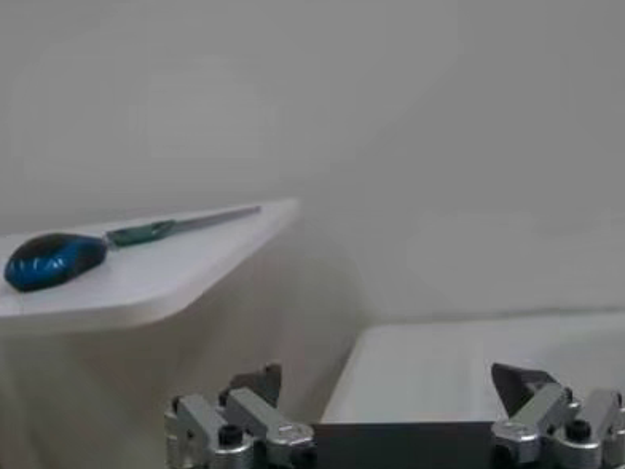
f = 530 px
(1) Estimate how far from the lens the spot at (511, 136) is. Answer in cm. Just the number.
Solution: 63.6
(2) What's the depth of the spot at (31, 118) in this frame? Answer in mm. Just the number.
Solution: 799
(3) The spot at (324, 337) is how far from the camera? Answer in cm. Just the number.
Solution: 78.7
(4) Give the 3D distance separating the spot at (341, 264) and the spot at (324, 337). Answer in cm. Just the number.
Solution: 12.3
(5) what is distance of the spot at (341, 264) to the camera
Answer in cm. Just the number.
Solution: 74.5
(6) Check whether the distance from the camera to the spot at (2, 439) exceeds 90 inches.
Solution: No.
